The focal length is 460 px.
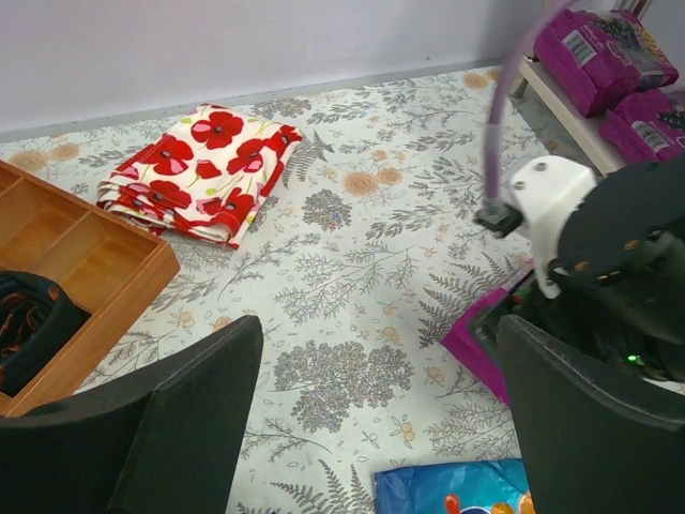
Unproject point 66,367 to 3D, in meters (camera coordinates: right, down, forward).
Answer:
(-0.227, 0.092, 0.402)

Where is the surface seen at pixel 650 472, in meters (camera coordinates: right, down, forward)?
(0.044, 0.031, 0.060)

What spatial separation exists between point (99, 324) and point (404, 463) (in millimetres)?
289

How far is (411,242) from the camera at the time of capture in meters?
0.528

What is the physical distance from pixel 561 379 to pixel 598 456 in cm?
1.9

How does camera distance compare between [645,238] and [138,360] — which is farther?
[138,360]

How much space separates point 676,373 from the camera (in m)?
0.197

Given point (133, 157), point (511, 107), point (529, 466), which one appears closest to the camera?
point (529, 466)

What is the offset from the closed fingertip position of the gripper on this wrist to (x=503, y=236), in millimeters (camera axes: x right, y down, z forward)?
(81, -32, 111)

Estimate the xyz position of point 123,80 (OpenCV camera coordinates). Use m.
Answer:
(-0.271, -0.220, 0.603)

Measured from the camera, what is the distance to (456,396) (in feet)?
1.411

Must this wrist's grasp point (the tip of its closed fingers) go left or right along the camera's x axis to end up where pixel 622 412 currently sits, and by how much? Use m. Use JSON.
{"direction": "right", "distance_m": 0.031}

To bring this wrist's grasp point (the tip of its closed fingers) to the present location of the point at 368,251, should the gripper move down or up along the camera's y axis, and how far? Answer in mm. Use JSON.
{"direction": "up", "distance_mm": 27}

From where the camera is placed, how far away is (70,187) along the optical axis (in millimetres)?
551

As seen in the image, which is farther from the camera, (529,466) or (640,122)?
(640,122)

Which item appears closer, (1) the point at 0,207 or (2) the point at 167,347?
(2) the point at 167,347

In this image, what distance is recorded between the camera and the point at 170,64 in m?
0.606

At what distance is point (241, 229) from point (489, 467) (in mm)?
336

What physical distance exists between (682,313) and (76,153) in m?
0.628

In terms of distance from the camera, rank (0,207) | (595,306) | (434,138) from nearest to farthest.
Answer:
(595,306) < (0,207) < (434,138)

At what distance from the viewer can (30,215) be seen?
0.511m

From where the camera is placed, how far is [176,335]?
0.455 m

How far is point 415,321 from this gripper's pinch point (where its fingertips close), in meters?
0.333

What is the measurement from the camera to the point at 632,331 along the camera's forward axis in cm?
21.4

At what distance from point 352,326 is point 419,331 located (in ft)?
0.223

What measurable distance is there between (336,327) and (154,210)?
0.221 meters

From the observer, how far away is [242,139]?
1.812 feet
